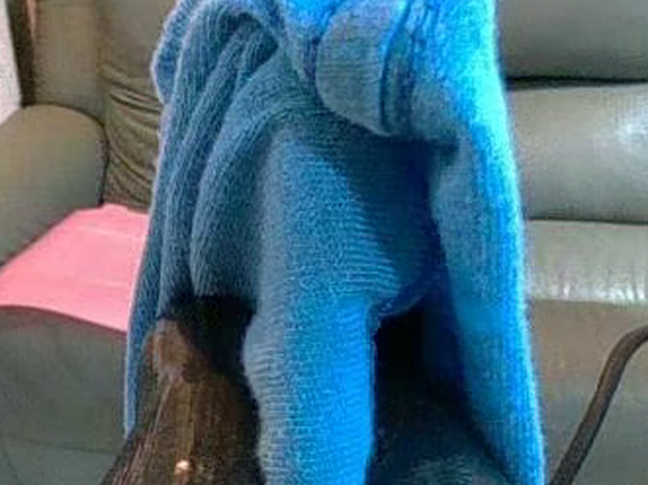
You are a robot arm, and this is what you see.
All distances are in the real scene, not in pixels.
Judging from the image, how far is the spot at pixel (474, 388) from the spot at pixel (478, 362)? That's roughly 3 mm.
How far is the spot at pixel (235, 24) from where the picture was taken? That's 82 mm.
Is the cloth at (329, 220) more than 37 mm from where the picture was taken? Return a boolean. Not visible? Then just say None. true
